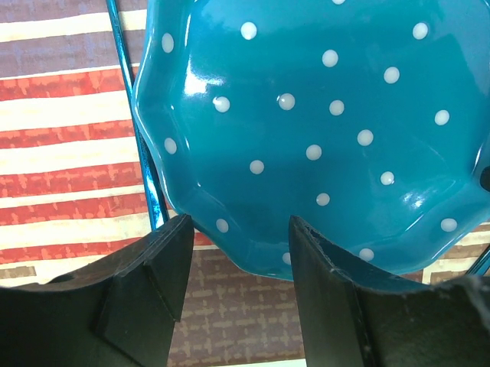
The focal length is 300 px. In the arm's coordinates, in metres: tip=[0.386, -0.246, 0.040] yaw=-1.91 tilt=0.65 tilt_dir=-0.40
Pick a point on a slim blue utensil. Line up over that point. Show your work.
Slim blue utensil: pixel (155, 199)
Going straight down, the gripper lands at: (239, 209)
Offset right in the image ≈ -0.047 m
Offset up in the image ≈ 0.004 m
Image right, in the arm's axes = (cos(yaw), sin(yaw)) = (cos(-1.91), sin(-1.91)) = (-0.333, -0.943)
Image up, in the arm's axes = (-sin(yaw), cos(yaw)) = (0.943, -0.333)
Move = offset right × image right + offset up × image up = -0.047 × (-0.333, -0.943) + 0.004 × (0.943, -0.333) = (0.019, 0.043) m
Goal = tip + move = (0.386, -0.246) + (0.019, 0.043) = (0.405, -0.203) m
Distance to move = √(0.019² + 0.043²) = 0.047 m
Lined up before the move (within 0.02 m)? 0.047 ≥ 0.02, so no
